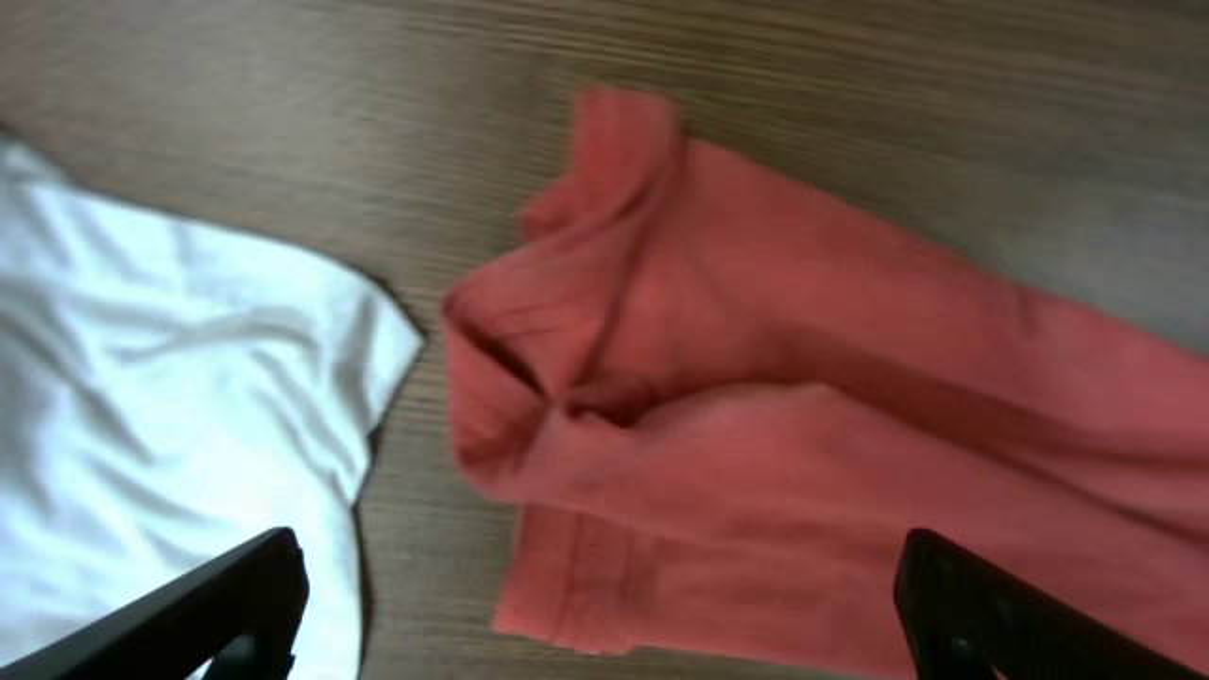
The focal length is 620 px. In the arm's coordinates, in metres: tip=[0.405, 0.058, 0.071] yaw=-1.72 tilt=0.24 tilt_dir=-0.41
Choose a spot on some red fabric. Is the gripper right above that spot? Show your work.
Red fabric: pixel (758, 388)
Spot straight below the gripper: (585, 407)
Offset right in the image ≈ 0.049 m
Offset up in the image ≈ 0.003 m
Image right, in the arm's axes = (cos(yaw), sin(yaw)) = (cos(-1.72), sin(-1.72)) = (-0.149, -0.989)
Image up, in the arm's axes = (-sin(yaw), cos(yaw)) = (0.989, -0.149)
Move = offset right * image right + offset up * image up = 0.049 * (-0.149, -0.989) + 0.003 * (0.989, -0.149) = (-0.004, -0.049) m
Goal = tip + move = (0.405, 0.058) + (-0.004, -0.049) = (0.401, 0.009) m
Distance to move = sqrt((-0.004)^2 + (-0.049)^2) = 0.049 m
Lined up (within 0.02 m)? 0.049 >= 0.02, so no
